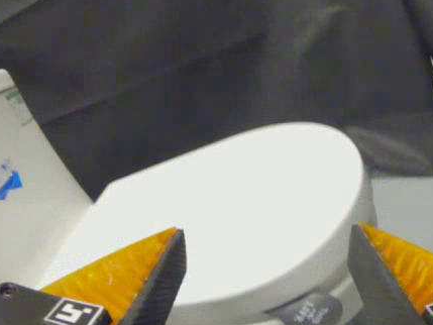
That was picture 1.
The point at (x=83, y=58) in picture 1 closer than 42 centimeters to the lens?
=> No.
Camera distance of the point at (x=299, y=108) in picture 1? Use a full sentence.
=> The point at (x=299, y=108) in picture 1 is at a depth of 98.9 centimeters.
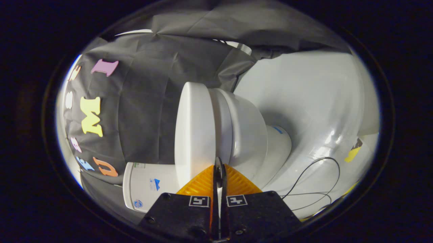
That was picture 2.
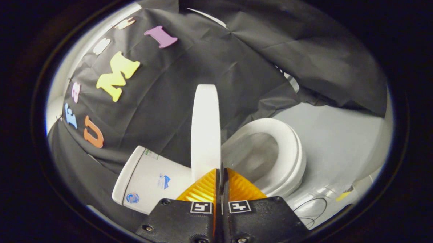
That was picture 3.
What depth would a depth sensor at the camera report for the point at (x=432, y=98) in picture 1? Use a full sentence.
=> The point at (x=432, y=98) in picture 1 sits 87.2 centimeters from the camera.
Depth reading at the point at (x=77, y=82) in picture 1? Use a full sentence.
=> Measured from the camera, the point at (x=77, y=82) in picture 1 is 95.6 centimeters away.
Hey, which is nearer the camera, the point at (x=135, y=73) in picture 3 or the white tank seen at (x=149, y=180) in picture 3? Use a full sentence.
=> Of the point at (x=135, y=73) in picture 3 and the white tank seen at (x=149, y=180) in picture 3, the lower depth value goes to the white tank seen at (x=149, y=180) in picture 3.
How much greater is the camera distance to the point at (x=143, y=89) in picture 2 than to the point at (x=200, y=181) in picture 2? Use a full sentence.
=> From the camera, the point at (x=143, y=89) in picture 2 is more distant than the point at (x=200, y=181) in picture 2 by 57.1 centimeters.
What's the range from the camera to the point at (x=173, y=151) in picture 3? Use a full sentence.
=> The estimated depth of the point at (x=173, y=151) in picture 3 from the camera is 101.3 centimeters.
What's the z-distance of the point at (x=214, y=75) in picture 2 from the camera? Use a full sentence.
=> From where the picture was taken, the point at (x=214, y=75) in picture 2 is about 86.4 centimeters away.
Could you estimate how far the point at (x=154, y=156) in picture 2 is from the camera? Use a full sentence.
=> Looking through the camera, the point at (x=154, y=156) in picture 2 is about 93.1 centimeters away.
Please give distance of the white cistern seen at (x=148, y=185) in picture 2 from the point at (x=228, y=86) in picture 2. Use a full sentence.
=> The real-world distance between the white cistern seen at (x=148, y=185) in picture 2 and the point at (x=228, y=86) in picture 2 is approximately 102.1 centimeters.
